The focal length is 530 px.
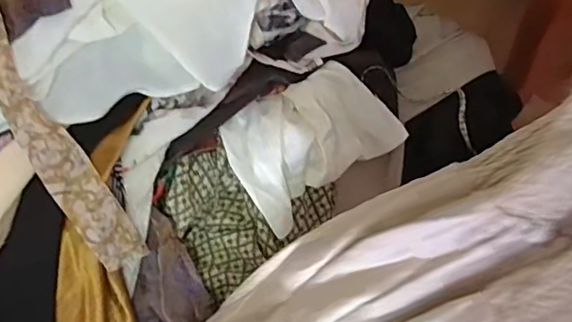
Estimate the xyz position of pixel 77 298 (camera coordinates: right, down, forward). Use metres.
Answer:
(-0.215, 0.142, 0.544)

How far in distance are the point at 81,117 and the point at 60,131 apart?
2.6cm

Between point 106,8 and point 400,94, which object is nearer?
point 106,8

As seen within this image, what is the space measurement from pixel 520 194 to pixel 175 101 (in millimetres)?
395

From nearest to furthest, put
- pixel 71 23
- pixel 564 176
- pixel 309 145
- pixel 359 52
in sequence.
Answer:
pixel 564 176, pixel 71 23, pixel 309 145, pixel 359 52

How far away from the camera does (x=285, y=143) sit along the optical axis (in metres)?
0.579

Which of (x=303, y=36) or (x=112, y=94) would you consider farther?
(x=303, y=36)

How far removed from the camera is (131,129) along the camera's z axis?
0.539 meters

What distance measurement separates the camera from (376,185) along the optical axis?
70.8cm

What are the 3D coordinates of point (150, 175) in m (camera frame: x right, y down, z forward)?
(-0.144, 0.015, 0.562)

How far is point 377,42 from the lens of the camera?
0.684m

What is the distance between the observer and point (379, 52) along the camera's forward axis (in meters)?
0.683

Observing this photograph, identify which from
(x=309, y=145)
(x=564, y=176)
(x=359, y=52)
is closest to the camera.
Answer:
(x=564, y=176)

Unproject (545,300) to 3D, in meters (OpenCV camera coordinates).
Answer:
(0.132, 0.071, 0.270)

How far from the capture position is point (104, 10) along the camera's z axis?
517 millimetres

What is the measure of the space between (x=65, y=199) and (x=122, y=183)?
60mm

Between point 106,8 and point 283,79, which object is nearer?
point 106,8

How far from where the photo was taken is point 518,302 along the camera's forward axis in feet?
0.925

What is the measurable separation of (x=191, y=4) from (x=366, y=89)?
0.793ft

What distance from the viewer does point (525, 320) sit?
0.278 meters

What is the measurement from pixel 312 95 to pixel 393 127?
11.8cm

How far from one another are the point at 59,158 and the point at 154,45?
149mm

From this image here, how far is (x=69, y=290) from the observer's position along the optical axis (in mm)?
538
